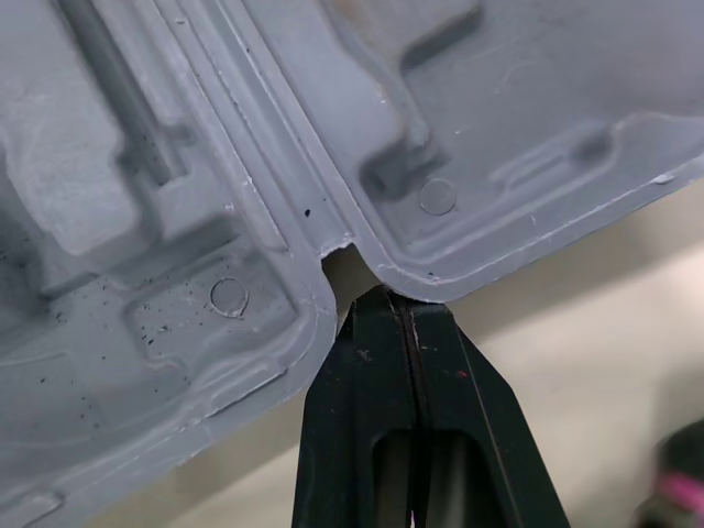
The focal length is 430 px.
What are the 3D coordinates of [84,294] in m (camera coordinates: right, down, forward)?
(-0.063, 0.007, 0.100)

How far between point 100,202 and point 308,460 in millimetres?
64

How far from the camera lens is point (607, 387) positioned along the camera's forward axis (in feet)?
0.342

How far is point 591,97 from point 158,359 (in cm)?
11.6

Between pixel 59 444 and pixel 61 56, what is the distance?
8.0cm

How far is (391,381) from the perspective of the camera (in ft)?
0.208

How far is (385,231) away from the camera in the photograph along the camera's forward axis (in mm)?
86

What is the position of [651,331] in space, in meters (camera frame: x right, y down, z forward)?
(0.074, 0.016, 0.106)

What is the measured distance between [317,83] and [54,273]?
74 millimetres

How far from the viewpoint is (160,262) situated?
97 millimetres

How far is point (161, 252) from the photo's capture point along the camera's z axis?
0.310 feet

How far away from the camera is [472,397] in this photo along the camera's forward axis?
2.44 inches

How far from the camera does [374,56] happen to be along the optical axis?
9.6 centimetres

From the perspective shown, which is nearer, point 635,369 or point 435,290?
point 435,290

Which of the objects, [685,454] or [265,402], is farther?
[685,454]

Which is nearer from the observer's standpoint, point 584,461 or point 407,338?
point 407,338

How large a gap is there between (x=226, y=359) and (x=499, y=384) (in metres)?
0.054

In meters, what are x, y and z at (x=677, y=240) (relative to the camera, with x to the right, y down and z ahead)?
(0.078, -0.006, 0.103)

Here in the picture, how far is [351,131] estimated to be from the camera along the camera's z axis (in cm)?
8.6

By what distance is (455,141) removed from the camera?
0.100m
